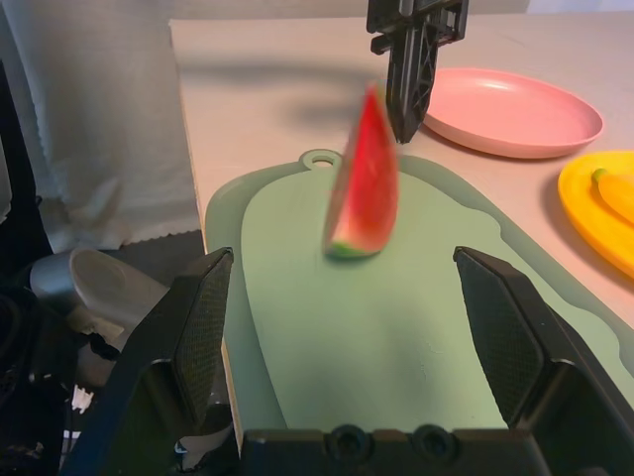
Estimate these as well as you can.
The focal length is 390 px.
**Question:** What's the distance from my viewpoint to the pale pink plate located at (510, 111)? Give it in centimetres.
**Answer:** 42.3 centimetres.

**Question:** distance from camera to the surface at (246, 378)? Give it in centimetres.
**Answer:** 19.6 centimetres.

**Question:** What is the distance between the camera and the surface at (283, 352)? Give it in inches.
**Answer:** 8.1 inches.

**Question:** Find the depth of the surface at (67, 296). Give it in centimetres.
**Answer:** 41.0 centimetres.

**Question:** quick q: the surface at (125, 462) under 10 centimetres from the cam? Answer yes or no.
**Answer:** Yes.

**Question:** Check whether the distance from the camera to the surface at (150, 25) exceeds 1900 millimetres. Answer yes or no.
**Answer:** No.

